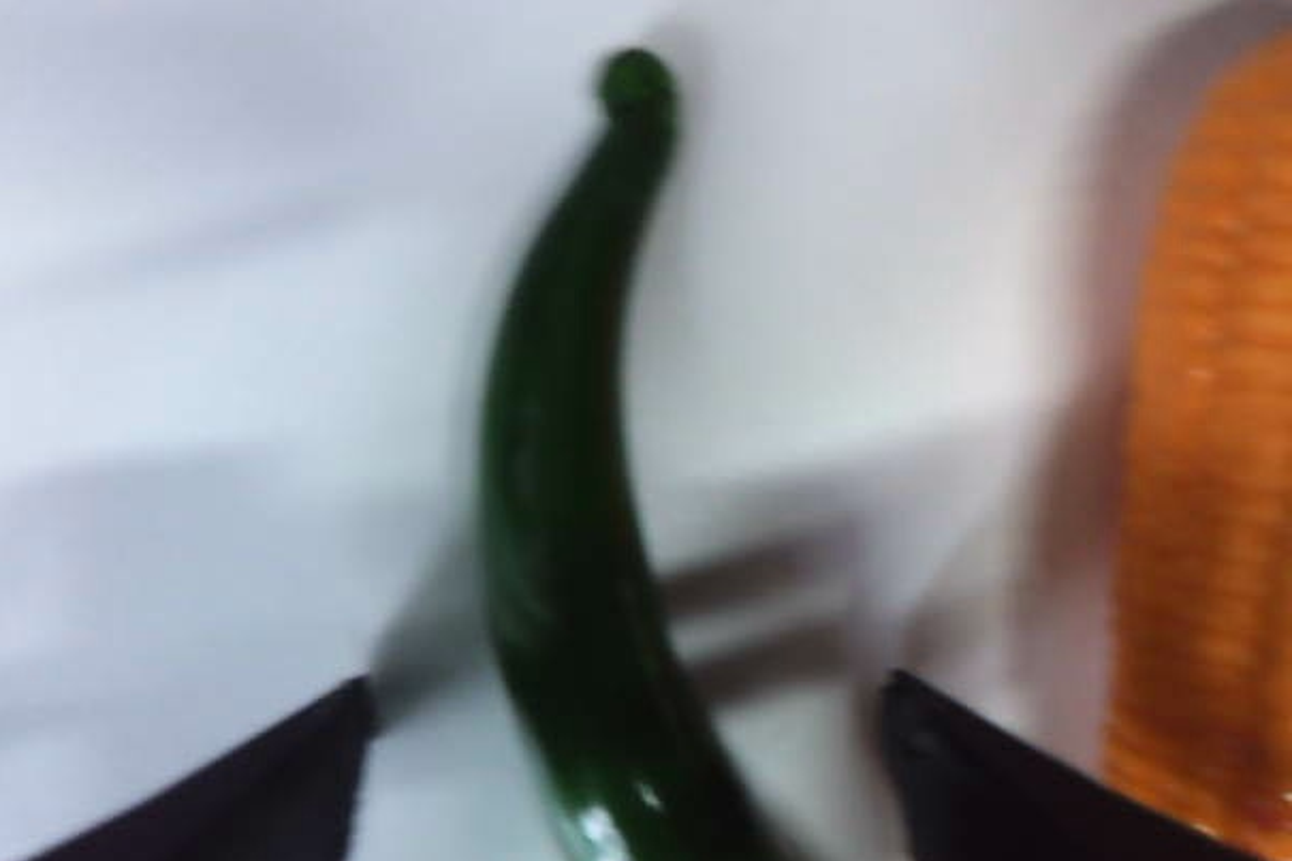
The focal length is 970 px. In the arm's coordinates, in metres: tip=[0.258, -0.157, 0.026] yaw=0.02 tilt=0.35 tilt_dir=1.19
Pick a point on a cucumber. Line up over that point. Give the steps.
Cucumber: pixel (577, 554)
Spot straight below the gripper: (624, 707)
Offset right in the image ≈ -0.008 m
Offset up in the image ≈ 0.023 m
Image right, in the arm's axes = (cos(yaw), sin(yaw)) = (cos(0.02), sin(0.02)) = (1.000, 0.020)
Image up, in the arm's axes = (-sin(yaw), cos(yaw)) = (-0.020, 1.000)
Move = offset right × image right + offset up × image up = -0.008 × (1.000, 0.020) + 0.023 × (-0.020, 1.000) = (-0.008, 0.023) m
Target = tip + move = (0.258, -0.157) + (-0.008, 0.023) = (0.250, -0.134) m
Length of the move = √((-0.008)² + 0.023²) = 0.024 m
Lined up already (within 0.02 m)? 0.024 ≥ 0.02, so no
